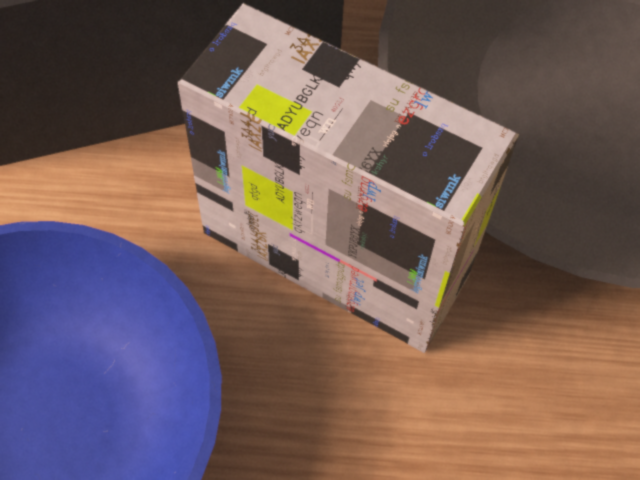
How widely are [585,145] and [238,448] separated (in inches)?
5.87

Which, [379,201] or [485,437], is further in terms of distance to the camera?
[485,437]

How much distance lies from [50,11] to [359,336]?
0.416 ft

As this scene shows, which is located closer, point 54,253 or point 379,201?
point 379,201

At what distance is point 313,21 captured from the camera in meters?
0.298

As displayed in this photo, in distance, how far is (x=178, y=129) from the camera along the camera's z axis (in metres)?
0.323

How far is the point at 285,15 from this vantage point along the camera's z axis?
0.958 feet

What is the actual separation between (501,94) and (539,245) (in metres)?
0.069

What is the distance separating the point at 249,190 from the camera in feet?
0.860

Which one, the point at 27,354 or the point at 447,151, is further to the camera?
the point at 27,354

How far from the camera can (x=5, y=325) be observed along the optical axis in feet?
0.921

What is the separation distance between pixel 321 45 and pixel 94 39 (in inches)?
2.92

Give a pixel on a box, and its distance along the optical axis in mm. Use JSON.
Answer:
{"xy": [340, 173], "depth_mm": 229}

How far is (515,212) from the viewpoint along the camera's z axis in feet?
0.963

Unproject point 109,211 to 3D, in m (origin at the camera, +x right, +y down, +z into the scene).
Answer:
(-0.067, -0.009, 0.307)

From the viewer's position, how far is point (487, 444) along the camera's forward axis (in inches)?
10.79

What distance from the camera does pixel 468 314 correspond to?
293 mm

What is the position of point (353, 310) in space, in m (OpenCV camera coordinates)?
(0.010, 0.021, 0.289)
